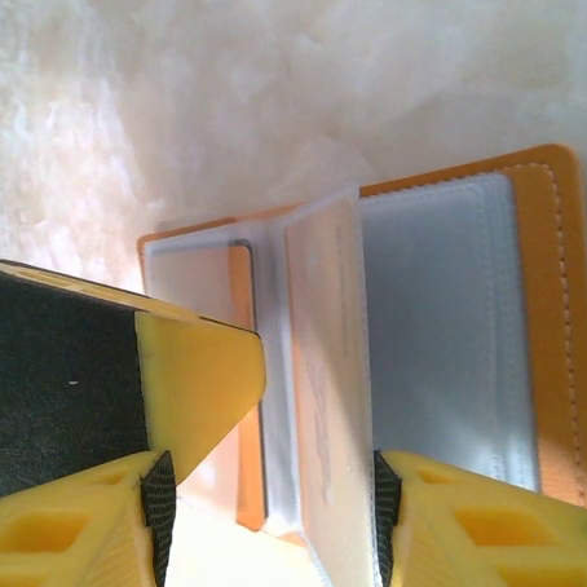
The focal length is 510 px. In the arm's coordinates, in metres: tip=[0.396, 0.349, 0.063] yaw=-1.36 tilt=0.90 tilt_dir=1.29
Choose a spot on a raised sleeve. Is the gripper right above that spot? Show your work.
Raised sleeve: at (327, 382)
Going straight down, the gripper lands at: (392, 426)
Error right in the image ≈ -0.011 m
Error up in the image ≈ 0.010 m
Image right, in the arm's axes = (cos(yaw), sin(yaw)) = (cos(-1.36), sin(-1.36)) = (0.209, -0.978)
Image up, in the arm's axes = (-sin(yaw), cos(yaw)) = (0.978, 0.209)
Move = error right · image right + error up · image up = -0.011 · (0.209, -0.978) + 0.010 · (0.978, 0.209) = (0.007, 0.013) m
New position = tip + move = (0.396, 0.349) + (0.007, 0.013) = (0.403, 0.362) m
Length of the move = √(0.007² + 0.013²) = 0.015 m
Lined up (within 0.02 m)? 0.015 < 0.02, so yes
